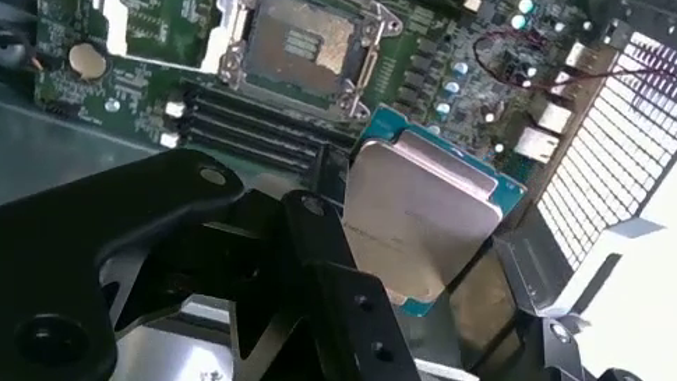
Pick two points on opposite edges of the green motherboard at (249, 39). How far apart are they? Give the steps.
True size ≈ 31.0 cm
Edges: (38, 39), (573, 39)
Size in the image = 573 − 38 = 535 px
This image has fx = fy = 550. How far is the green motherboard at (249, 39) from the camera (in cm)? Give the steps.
Depth = focal length × true size ÷ size in the image = 550 × 31.0 ÷ 535 = 31.9 cm
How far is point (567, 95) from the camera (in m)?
0.327
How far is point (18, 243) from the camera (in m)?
0.069
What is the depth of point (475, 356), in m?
0.134
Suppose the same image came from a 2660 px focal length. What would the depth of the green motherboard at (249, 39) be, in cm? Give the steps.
Depth = focal length × true size ÷ size in the image = 2660 × 31.0 ÷ 535 = 154.1 cm
